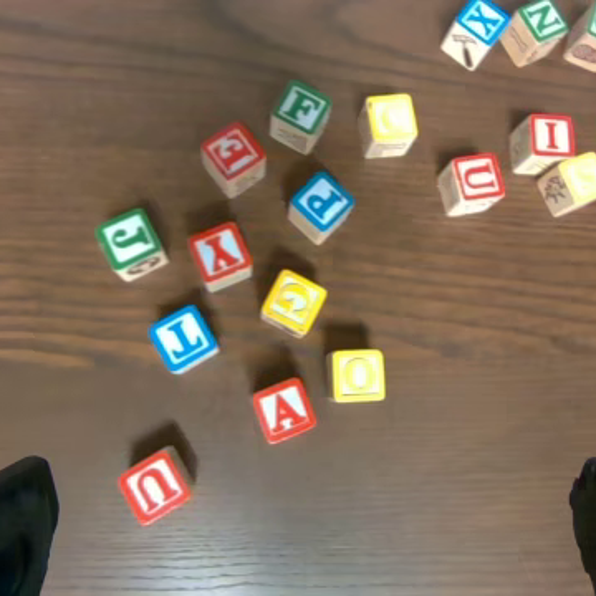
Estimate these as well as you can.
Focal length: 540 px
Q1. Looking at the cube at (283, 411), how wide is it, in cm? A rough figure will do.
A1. 3 centimeters

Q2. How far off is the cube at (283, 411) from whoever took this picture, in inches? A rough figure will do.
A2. 12 inches

